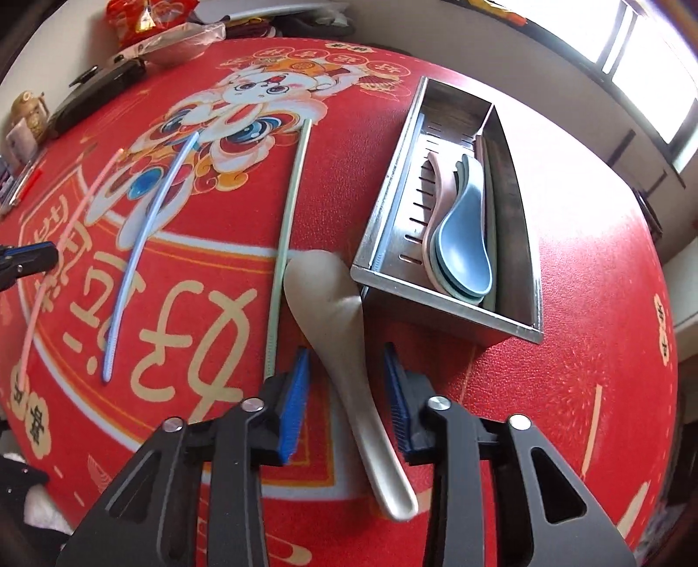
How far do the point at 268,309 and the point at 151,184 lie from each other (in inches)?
6.49

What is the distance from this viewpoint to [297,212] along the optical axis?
16.9 centimetres

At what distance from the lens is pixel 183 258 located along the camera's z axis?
147 millimetres

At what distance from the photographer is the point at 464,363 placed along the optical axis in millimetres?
135

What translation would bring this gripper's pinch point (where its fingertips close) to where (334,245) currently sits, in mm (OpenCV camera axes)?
(-7, -63, 30)

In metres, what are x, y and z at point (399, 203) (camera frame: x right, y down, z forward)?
(0.039, -0.060, 0.178)

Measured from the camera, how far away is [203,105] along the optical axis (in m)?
0.23

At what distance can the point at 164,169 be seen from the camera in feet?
0.60

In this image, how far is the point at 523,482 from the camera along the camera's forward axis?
4.1cm

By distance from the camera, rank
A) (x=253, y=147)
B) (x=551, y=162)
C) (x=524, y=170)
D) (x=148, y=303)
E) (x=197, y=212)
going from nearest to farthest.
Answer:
(x=148, y=303)
(x=197, y=212)
(x=253, y=147)
(x=524, y=170)
(x=551, y=162)

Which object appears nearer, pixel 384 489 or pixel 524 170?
pixel 384 489

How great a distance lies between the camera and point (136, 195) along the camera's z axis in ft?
0.55

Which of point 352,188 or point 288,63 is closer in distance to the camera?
point 352,188

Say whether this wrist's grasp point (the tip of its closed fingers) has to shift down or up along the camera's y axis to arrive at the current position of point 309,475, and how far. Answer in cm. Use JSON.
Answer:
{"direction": "down", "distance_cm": 5.1}

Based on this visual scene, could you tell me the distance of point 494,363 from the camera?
13.6 cm

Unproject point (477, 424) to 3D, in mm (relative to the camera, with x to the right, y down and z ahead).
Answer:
(41, 42, 69)

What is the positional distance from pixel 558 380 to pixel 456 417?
132 mm

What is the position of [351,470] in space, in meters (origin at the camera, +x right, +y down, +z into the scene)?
(0.004, 0.086, 0.108)

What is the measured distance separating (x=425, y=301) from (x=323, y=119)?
0.701 feet

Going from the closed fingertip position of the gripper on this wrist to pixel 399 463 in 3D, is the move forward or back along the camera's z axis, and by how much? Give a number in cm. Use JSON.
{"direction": "back", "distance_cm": 2.4}

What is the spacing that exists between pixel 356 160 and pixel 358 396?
17.1 centimetres

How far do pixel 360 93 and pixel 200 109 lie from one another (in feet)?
0.63

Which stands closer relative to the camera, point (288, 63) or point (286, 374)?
point (286, 374)

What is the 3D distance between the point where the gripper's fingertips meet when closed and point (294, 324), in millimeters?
34

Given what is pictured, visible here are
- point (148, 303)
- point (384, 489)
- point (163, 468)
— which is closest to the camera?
point (163, 468)

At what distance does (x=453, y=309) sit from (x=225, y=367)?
111mm

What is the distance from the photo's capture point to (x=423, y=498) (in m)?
0.10
